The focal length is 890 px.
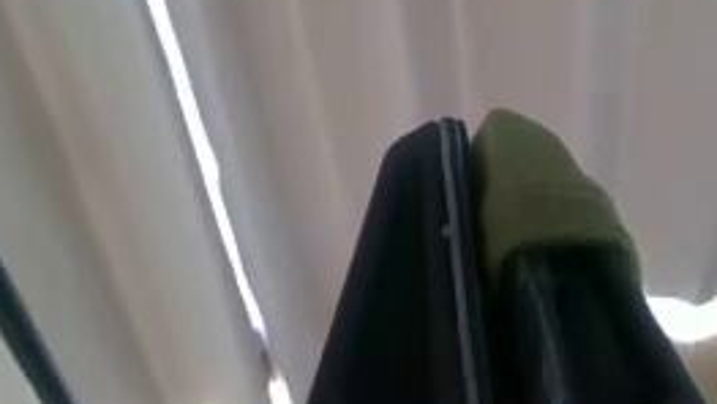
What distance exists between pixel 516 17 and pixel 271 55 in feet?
0.767

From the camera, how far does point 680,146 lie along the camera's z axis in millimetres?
978

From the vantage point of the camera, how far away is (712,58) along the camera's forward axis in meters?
0.905

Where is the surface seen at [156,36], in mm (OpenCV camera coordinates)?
(-173, -142, 764)

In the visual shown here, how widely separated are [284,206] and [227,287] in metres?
0.123

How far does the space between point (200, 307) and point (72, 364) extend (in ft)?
0.487

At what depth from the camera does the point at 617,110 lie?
928 millimetres

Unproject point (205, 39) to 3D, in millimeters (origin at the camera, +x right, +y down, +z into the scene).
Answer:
(-133, -143, 776)

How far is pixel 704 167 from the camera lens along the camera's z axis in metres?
1.007

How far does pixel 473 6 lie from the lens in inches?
31.84

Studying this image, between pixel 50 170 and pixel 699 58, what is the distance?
0.656 metres

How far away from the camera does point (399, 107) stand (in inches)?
34.24

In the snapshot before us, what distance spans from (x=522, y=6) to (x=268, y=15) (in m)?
0.237

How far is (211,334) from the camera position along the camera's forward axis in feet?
3.314

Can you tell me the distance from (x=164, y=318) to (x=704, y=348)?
0.709 metres

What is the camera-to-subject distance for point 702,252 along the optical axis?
110.3cm

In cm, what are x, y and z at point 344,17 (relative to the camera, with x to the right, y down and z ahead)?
(-1.2, -16.6, 79.2)

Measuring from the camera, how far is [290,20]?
784mm
